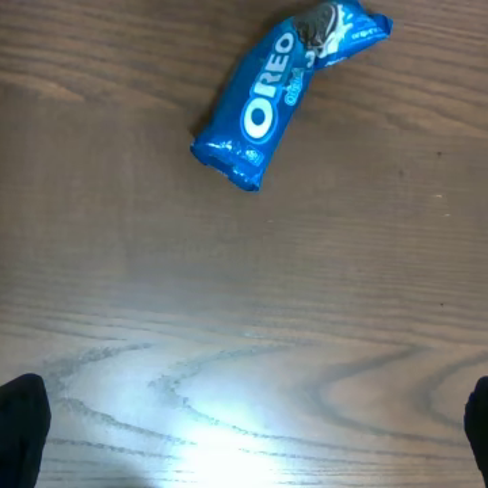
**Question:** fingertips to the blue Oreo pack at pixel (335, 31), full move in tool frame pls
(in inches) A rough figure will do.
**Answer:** 2 inches right / 3 inches up / 11 inches forward

